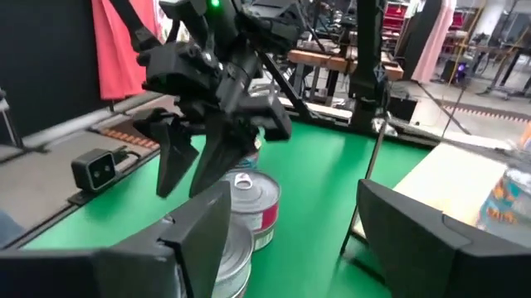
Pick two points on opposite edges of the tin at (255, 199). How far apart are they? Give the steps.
Actual size ~ 9.7 cm
Edges: (248, 169), (266, 244)
Apparent size = sqrt((266 - 248)**2 + (244 - 169)**2) = 77 px
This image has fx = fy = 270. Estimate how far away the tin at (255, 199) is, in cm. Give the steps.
Depth = focal length * actual size / apparent size = 270 * 9.7 / 77 = 34.0 cm
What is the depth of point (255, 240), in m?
0.310
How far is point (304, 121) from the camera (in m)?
0.726
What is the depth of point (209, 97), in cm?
26.7
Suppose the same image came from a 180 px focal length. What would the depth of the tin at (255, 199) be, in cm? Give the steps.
Depth = focal length * actual size / apparent size = 180 * 9.7 / 77 = 22.7 cm
